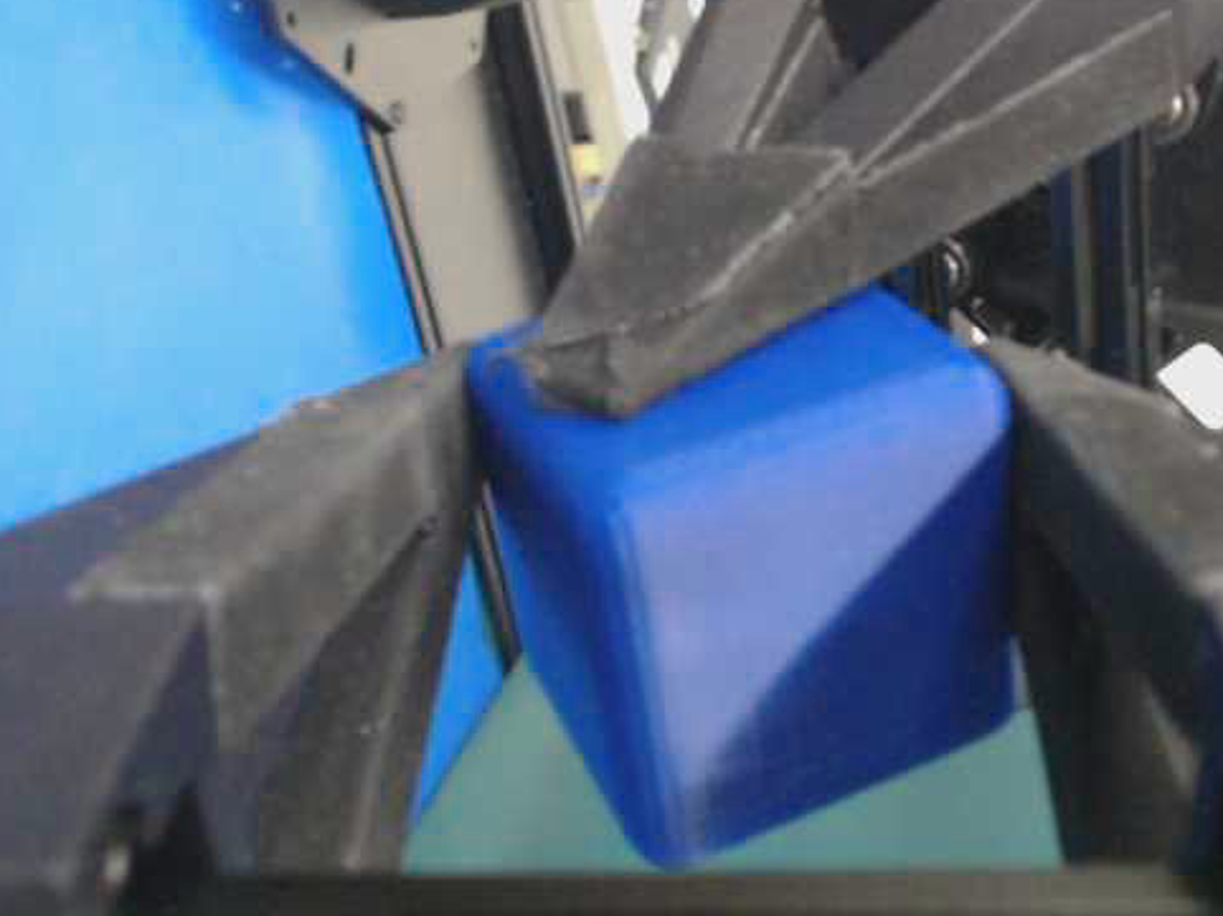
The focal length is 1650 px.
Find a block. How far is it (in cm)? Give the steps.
Location: (759, 572)
Edge pixels: (736, 362), (791, 818)
Span in the image = √((791 - 736)² + (818 - 362)²) = 459 px
Physical span ≈ 4.0 cm
Distance = focal length · physical span / span in the image = 1650 · 4.0 / 459 = 14.4 cm
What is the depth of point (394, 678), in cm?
13.2
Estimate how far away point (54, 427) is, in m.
0.468
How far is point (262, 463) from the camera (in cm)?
11.8
